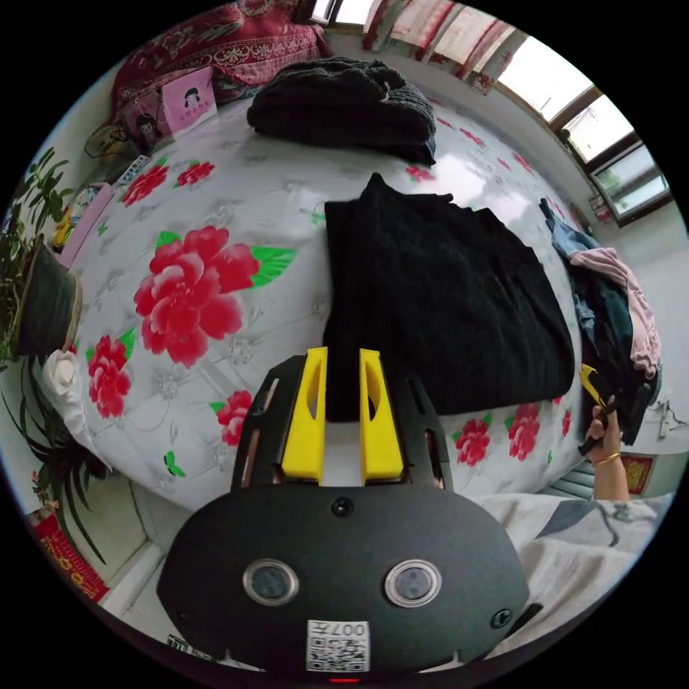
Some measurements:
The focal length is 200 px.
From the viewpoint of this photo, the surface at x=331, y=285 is 275 millimeters away.
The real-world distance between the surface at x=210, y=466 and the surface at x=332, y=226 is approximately 372 millimeters.
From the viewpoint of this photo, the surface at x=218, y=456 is 214 millimeters away.
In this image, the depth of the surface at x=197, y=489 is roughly 197 millimeters.
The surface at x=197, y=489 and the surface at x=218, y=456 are 75 millimeters apart.
